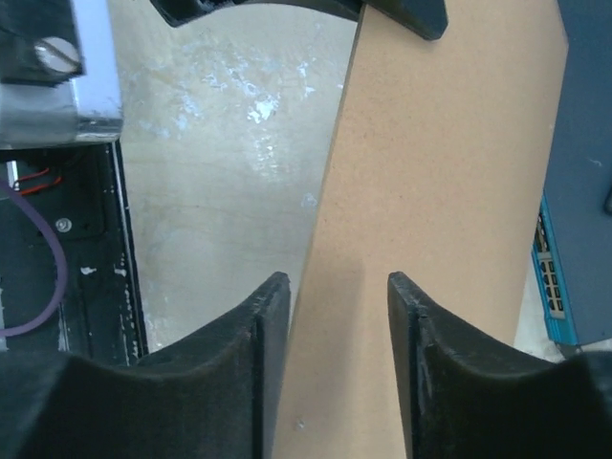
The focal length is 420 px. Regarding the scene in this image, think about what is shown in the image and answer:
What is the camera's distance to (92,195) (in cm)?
42.3

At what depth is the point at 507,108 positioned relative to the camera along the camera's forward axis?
0.779 ft

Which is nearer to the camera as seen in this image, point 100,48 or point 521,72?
point 100,48

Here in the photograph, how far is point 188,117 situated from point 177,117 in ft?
0.038

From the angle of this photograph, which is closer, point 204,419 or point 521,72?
point 204,419

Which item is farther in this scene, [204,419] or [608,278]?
[608,278]

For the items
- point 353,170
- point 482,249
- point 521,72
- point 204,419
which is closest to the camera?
point 204,419

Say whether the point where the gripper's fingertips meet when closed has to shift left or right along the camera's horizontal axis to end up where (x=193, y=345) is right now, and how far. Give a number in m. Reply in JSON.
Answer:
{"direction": "left", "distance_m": 0.034}

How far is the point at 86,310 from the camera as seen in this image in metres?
0.412

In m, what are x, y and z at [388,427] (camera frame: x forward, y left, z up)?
(0.172, -0.035, -0.084)

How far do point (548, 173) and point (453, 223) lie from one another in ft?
0.941

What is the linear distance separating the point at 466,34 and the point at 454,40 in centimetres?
1.2

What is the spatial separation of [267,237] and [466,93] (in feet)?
0.896

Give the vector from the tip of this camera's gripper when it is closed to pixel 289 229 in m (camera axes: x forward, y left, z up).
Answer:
(0.289, 0.028, 0.018)

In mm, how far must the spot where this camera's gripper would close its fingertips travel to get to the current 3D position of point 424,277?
57

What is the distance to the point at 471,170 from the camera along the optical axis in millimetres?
210

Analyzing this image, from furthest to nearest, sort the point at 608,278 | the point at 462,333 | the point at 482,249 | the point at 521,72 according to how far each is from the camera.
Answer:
the point at 608,278, the point at 521,72, the point at 482,249, the point at 462,333

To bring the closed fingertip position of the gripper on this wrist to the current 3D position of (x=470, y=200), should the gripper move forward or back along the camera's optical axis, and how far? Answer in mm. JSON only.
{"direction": "forward", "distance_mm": 63}

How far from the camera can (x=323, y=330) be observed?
146mm

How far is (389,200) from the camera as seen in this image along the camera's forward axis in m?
0.165

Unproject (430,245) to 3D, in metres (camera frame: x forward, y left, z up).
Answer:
(0.189, -0.058, -0.007)

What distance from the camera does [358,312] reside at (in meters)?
0.157

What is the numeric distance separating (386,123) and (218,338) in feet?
0.361

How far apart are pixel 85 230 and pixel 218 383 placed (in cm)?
40.9

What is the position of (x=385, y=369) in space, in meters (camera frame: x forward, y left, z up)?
(0.169, -0.033, -0.058)

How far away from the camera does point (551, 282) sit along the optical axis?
0.421 metres

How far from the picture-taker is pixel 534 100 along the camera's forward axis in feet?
0.876
